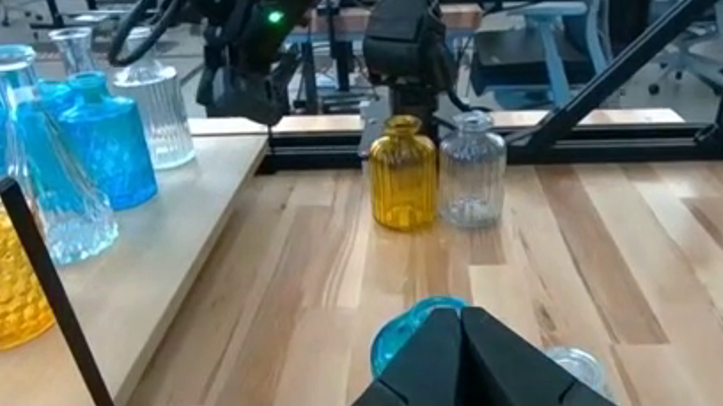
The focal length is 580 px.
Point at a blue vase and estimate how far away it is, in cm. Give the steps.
Pixel: (101, 124)
Edge pixels: (87, 73), (124, 208)
Apparent span = sqrt((124 - 87)^2 + (208 - 73)^2) = 140 px
Actual span ≈ 11.7 cm
Distance = focal length * actual span / apparent span = 580 * 11.7 / 140 = 48.5 cm
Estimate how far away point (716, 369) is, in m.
0.37
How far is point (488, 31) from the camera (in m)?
2.33
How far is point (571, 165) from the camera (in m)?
0.65
